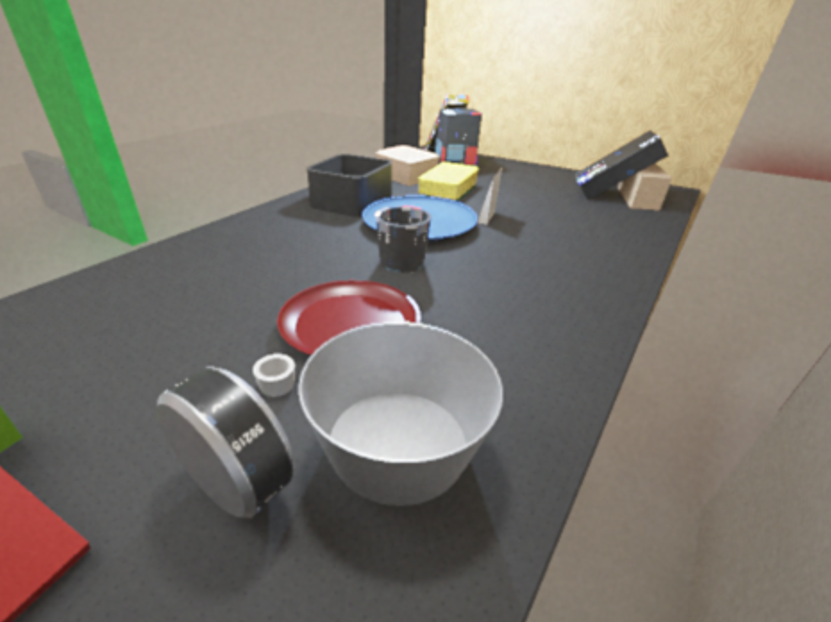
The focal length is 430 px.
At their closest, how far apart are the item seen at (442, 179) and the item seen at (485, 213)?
5.2 cm
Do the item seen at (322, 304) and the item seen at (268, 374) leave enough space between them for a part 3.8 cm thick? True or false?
False
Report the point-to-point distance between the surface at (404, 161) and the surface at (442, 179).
10.1 cm
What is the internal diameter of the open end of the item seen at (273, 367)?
2.4 cm
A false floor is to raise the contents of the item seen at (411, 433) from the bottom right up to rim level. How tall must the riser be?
5.7 cm
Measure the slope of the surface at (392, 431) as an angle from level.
0 degrees
